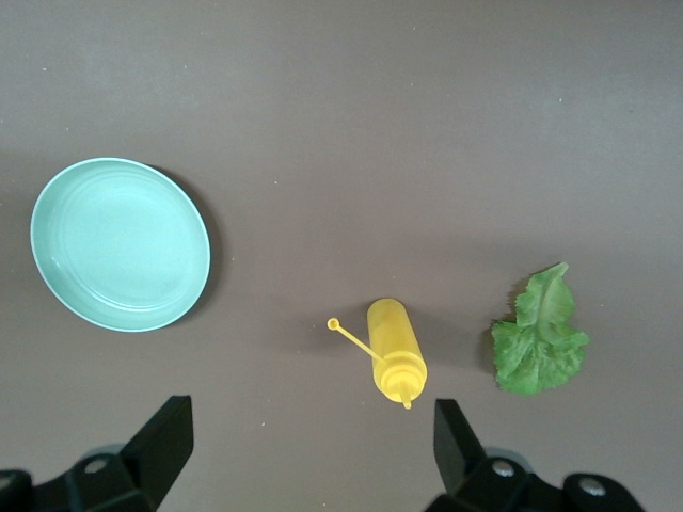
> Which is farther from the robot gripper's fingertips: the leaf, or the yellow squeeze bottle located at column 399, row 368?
The leaf
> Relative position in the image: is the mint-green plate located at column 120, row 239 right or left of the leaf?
Left
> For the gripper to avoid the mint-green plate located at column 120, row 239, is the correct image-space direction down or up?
Down
